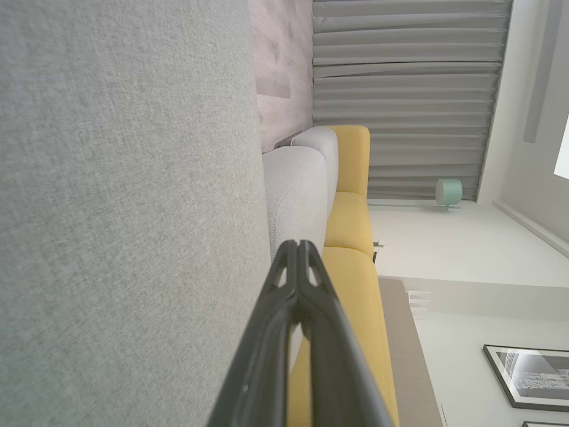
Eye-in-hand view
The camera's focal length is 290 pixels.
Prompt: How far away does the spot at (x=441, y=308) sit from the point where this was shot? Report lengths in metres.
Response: 1.9 m

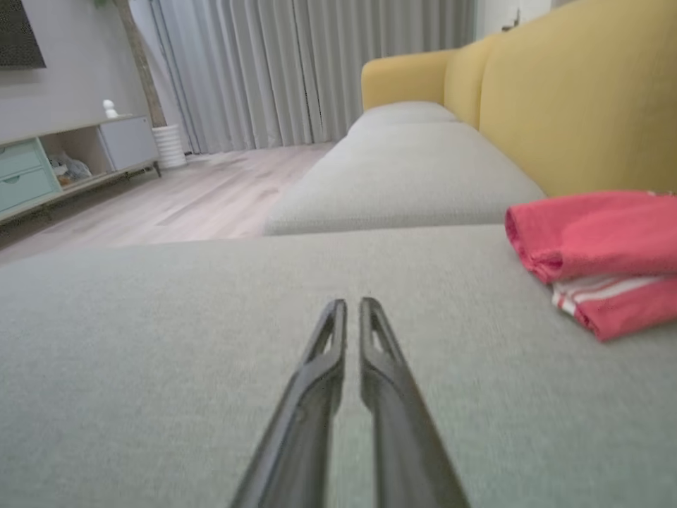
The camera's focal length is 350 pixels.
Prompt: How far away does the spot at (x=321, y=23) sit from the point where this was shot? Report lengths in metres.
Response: 3.3 m

